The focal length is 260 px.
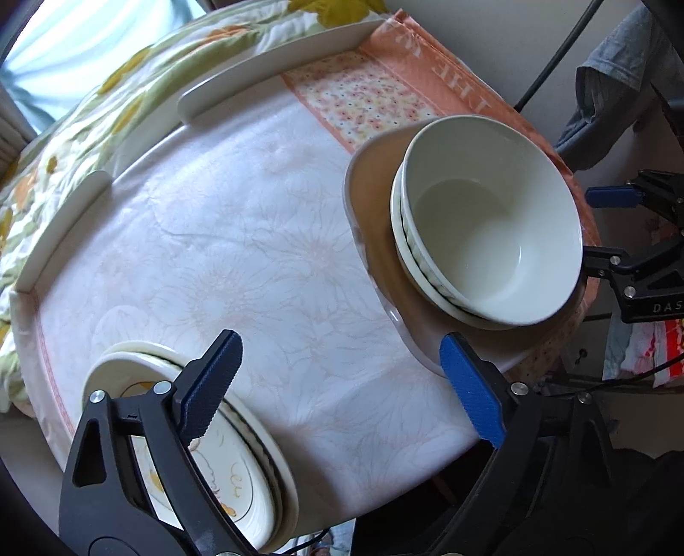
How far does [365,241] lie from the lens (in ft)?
0.409

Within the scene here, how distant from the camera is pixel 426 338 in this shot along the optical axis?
0.117 m

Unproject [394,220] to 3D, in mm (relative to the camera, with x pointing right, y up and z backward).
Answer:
(24, 19, -119)

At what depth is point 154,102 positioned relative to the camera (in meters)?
0.377

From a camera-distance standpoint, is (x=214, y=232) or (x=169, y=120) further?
(x=169, y=120)

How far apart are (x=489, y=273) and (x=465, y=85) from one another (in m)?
0.190

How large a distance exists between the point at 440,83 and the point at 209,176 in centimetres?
25.3

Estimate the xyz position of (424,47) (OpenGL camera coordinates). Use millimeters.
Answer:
(88, 230, -203)

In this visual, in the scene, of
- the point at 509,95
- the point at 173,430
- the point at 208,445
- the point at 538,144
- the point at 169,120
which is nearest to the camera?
the point at 173,430

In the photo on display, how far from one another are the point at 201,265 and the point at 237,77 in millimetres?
194

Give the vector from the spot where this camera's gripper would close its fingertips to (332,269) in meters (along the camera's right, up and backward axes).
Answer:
(-0.006, 0.029, -0.052)

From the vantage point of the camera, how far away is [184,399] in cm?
6.1

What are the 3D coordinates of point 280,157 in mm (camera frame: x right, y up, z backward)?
(-53, 88, -207)

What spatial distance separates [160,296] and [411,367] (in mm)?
201

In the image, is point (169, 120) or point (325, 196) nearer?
point (325, 196)

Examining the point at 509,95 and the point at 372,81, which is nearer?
the point at 372,81

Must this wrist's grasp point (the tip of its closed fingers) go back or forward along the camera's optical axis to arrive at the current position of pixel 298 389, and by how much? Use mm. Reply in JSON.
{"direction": "forward", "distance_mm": 31}

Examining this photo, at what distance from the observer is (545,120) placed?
0.479m

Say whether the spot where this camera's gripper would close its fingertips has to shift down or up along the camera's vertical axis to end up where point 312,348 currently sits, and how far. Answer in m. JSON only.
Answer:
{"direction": "down", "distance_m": 0.023}

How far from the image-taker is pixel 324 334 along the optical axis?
0.172 metres

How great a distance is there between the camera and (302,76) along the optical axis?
9.07 inches

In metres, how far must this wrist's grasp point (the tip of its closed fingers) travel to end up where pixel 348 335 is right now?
0.044

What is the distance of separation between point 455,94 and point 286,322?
271 mm

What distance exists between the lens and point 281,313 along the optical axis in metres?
0.175

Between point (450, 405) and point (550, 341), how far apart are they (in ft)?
0.350

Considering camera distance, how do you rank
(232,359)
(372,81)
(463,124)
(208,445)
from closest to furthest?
(232,359), (463,124), (208,445), (372,81)

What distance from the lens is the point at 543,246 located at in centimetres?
13.0
